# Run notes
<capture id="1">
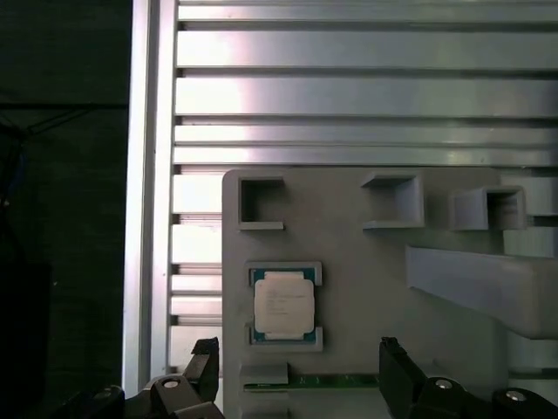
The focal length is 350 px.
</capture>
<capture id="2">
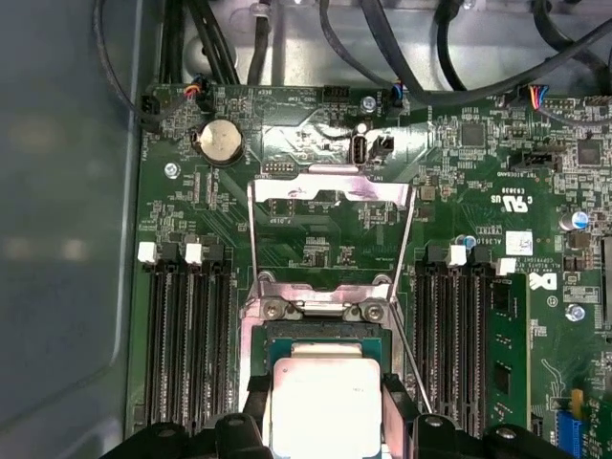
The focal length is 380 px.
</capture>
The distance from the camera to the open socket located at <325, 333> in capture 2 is 16 centimeters.
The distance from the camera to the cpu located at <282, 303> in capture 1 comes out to 25 centimeters.
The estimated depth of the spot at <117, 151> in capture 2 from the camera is 17 centimeters.
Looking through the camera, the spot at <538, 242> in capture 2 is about 18 centimeters away.
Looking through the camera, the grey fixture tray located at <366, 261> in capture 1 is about 27 centimeters away.
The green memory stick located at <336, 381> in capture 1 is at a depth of 25 centimeters.
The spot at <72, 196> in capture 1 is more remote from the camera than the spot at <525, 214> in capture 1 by 89 centimeters.
